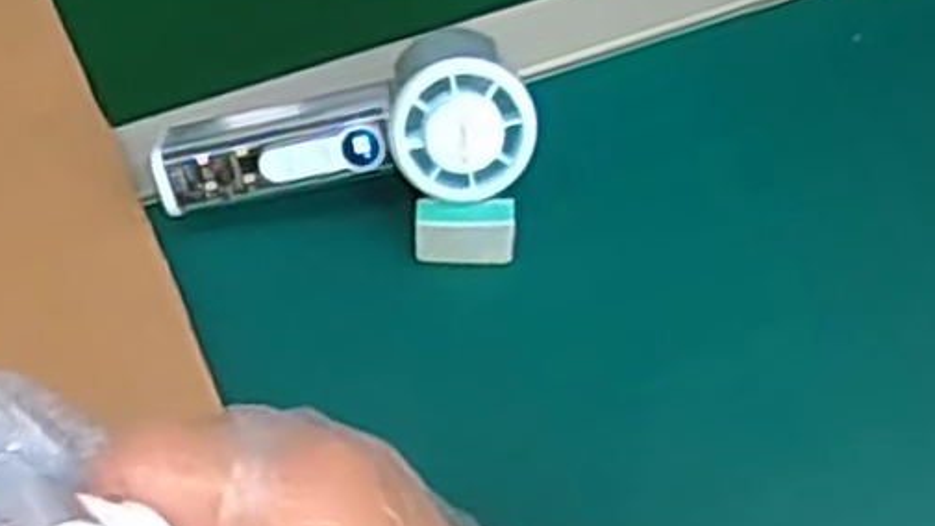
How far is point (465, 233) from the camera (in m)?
0.513
